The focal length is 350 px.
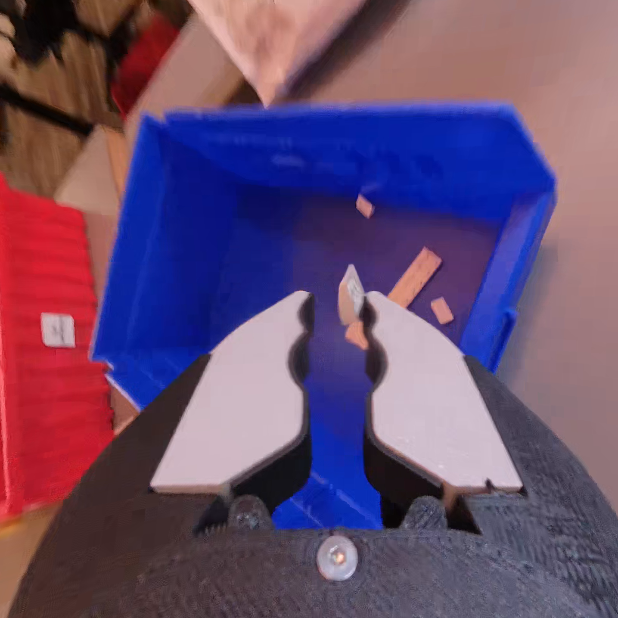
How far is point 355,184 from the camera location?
0.249m

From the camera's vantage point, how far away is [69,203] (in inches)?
23.26

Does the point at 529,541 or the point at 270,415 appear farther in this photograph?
the point at 270,415

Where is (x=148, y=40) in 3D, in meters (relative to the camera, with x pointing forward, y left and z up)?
(1.656, 0.699, 1.185)

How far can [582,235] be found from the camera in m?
0.181

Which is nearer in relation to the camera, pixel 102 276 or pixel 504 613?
pixel 504 613

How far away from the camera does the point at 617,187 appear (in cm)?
17.3

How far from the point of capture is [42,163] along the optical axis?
10.856 feet

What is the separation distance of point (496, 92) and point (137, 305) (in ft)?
1.073

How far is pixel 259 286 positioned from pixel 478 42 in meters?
0.250

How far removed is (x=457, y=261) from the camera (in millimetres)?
222

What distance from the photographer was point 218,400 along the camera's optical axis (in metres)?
0.081

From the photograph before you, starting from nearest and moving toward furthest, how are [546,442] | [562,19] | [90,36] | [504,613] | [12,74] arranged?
1. [504,613]
2. [546,442]
3. [562,19]
4. [90,36]
5. [12,74]

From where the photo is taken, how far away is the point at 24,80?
3.797 metres

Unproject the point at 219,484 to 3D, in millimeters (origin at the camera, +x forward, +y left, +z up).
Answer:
(64, 16, -32)

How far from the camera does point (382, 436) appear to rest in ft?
0.232

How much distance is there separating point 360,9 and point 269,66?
0.287 ft

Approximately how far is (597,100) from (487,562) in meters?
0.244

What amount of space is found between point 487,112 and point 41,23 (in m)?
2.401

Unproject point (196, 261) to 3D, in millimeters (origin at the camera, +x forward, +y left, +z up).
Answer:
(359, 110, 46)

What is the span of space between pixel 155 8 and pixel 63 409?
8.629 ft

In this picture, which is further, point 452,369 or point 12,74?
point 12,74

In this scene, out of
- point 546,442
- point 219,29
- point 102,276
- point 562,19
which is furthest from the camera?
point 102,276
